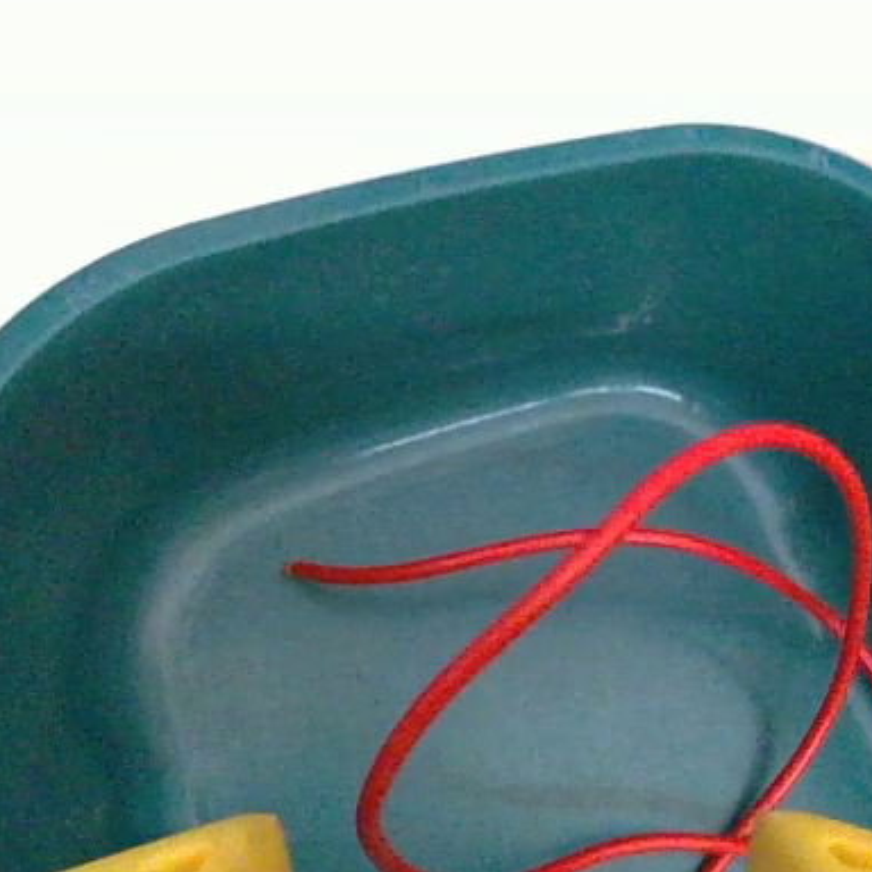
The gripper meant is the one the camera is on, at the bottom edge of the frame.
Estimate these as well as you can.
Input: I'm trying to aim at the teal bin seen at x=26, y=439 — tell me the sideways and up/down shift. (in cm) A rough figure will do.
Output: 6 cm left, then 3 cm up
Input: What forward distance along the gripper's axis separates the fingertips from the teal bin seen at x=26, y=439, in cm? A rough figure will do.
Output: approximately 4 cm
